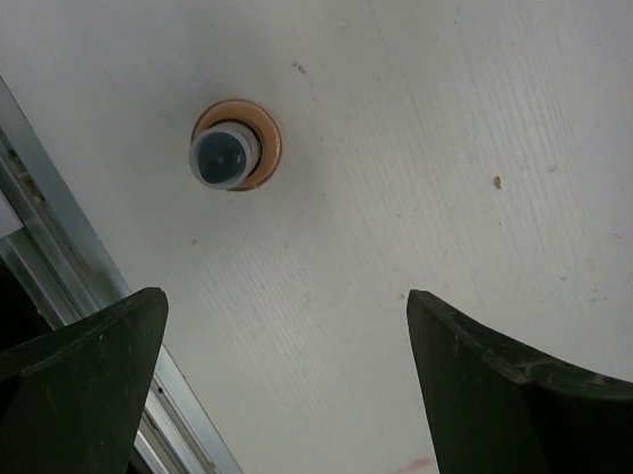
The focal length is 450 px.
Depth to the point at (533,151), please. [m]
around 0.235 m
distance the point at (92,195) and the point at (300,244)
[m]
around 0.114 m
How far from the camera would you say the upright orange tube at (234,145) is (m)?
around 0.135 m
Who's closer to the camera, the point at (350,370) or the point at (375,146)?
the point at (375,146)
Could you estimate how far the point at (393,230) is from the camera (m)?
around 0.243 m
From where this photo was taken, how far away is the point at (300,244) (m)?
around 0.243 m
